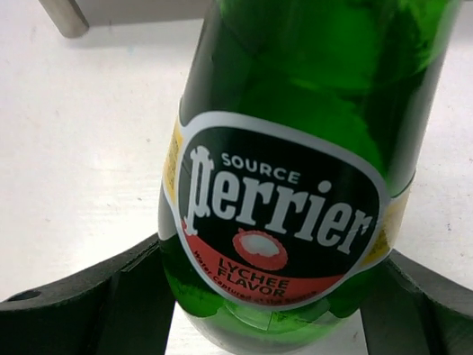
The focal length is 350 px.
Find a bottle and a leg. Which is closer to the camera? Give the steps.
Bottle: pixel (307, 101), depth ≈ 7.2 cm
Leg: pixel (61, 5), depth ≈ 27.5 cm
Depths: 7.2 < 27.5
Closer: bottle
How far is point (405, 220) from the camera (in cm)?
26.4
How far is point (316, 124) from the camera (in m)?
0.07
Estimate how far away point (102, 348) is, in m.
0.08
